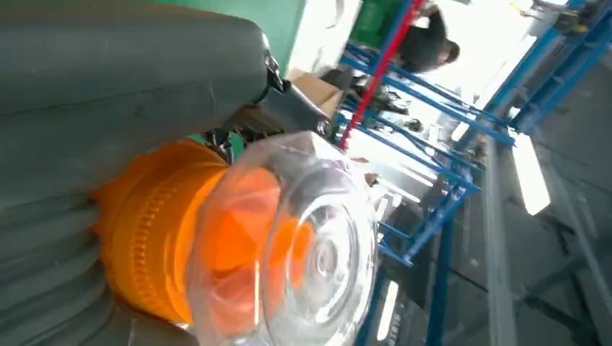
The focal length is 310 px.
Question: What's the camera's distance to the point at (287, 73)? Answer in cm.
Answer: 81.4 centimetres

